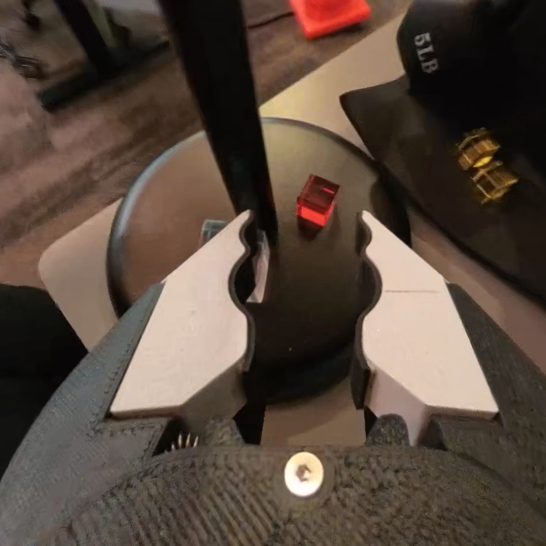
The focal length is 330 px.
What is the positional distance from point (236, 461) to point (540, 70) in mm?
325

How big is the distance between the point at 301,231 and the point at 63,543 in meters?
0.219

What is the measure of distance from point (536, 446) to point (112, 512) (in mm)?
67

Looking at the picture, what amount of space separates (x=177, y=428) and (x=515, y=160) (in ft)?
1.197

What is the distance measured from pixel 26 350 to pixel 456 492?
0.329 meters

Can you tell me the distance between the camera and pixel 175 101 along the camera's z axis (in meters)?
1.276

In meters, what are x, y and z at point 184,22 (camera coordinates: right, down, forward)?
(-0.028, -0.082, 0.104)

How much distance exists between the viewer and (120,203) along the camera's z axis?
0.282 m

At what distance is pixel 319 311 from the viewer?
232 millimetres

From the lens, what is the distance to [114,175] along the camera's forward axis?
1.175m

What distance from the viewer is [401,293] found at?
87 mm

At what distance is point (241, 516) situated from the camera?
0.163 feet

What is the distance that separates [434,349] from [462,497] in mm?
30

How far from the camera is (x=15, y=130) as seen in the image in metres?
1.271

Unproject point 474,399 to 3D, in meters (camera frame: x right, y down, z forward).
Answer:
(0.040, 0.024, 0.063)

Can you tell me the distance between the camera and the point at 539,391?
0.205 ft

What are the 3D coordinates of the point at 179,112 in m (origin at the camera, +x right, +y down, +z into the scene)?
(-0.346, -0.622, 1.255)

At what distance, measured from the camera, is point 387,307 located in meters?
0.084
